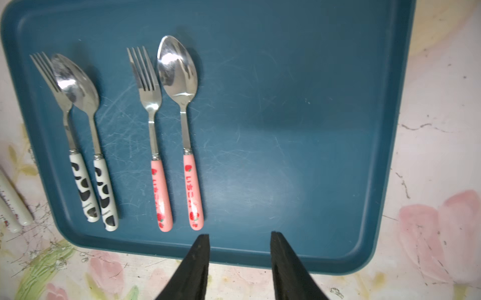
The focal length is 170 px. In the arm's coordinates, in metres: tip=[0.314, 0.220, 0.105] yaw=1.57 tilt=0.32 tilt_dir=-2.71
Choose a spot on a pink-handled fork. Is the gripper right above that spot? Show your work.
Pink-handled fork: pixel (158, 166)
Going straight down, the gripper lands at: (250, 183)
Gap right in the image ≈ -0.098 m
Gap up in the image ≈ 0.016 m
Image right, in the arm's axes = (cos(yaw), sin(yaw)) = (cos(1.57), sin(1.57)) = (0.001, 1.000)
Image up, in the arm's axes = (-sin(yaw), cos(yaw)) = (-1.000, 0.001)
Move = gap right × image right + gap up × image up = -0.098 × (0.001, 1.000) + 0.016 × (-1.000, 0.001) = (-0.016, -0.098) m
Target = tip + move = (0.314, 0.220) + (-0.016, -0.098) = (0.298, 0.122) m
Distance to move = √((-0.016)² + (-0.098)²) = 0.099 m
Lined up (within 0.02 m)? 0.099 ≥ 0.02, so no
